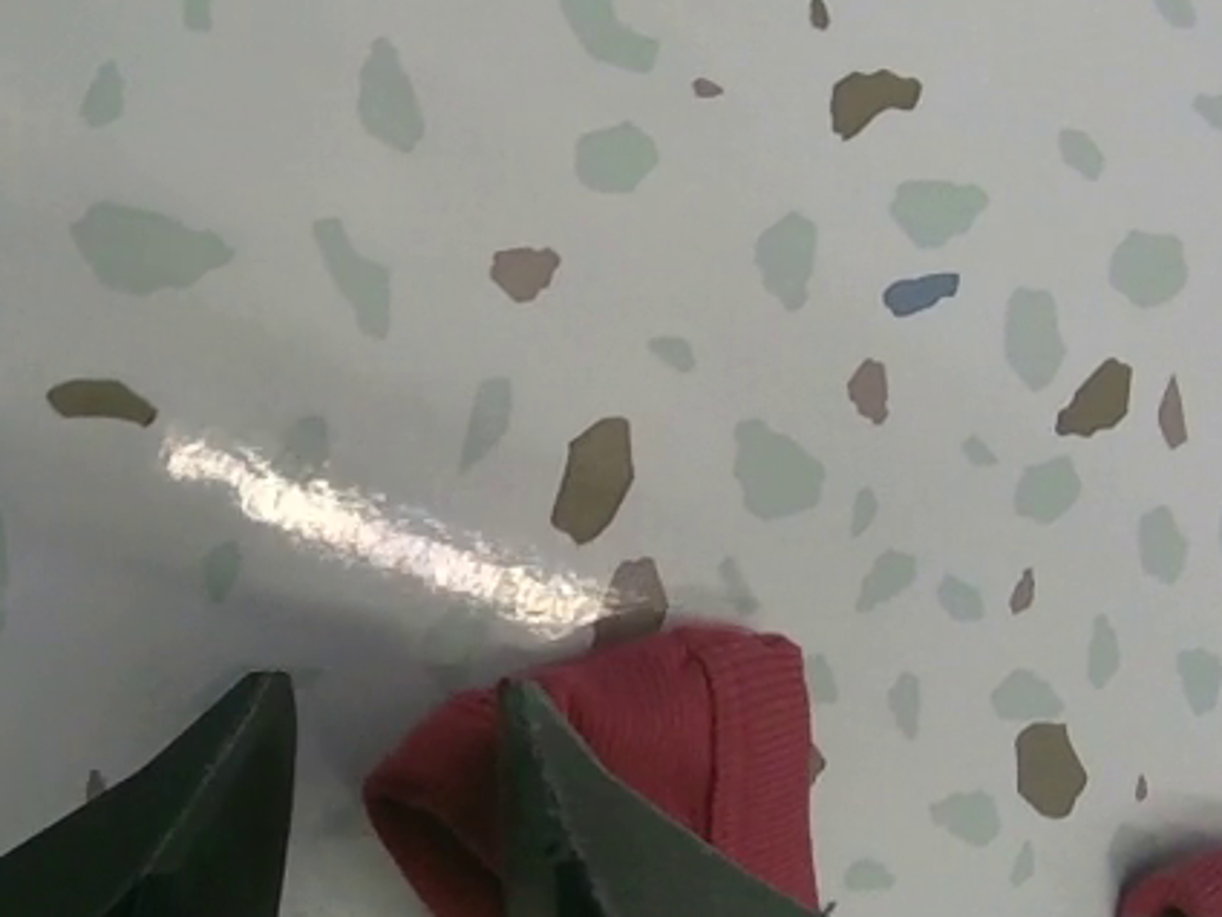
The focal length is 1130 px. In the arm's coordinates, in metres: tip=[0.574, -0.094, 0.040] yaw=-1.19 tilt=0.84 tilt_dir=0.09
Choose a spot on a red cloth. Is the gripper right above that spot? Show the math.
Red cloth: at (696, 713)
Going straight down, the gripper lands at: (354, 671)
Error right in the picture ≈ 0.050 m
Error up in the picture ≈ -0.007 m
Picture right, in the arm's axes = (cos(yaw), sin(yaw)) = (cos(-1.19), sin(-1.19)) = (0.372, -0.928)
Picture up, in the arm's axes = (-sin(yaw), cos(yaw)) = (0.928, 0.372)
Move = error right · picture right + error up · picture up = 0.050 · (0.372, -0.928) + (-0.007) · (0.928, 0.372) = (0.012, -0.049) m
Goal = tip + move = (0.574, -0.094) + (0.012, -0.049) = (0.586, -0.143) m
Distance to move = √(0.012² + (-0.049)²) = 0.050 m
Lined up (within 0.02 m)? 0.050 ≥ 0.02, so no
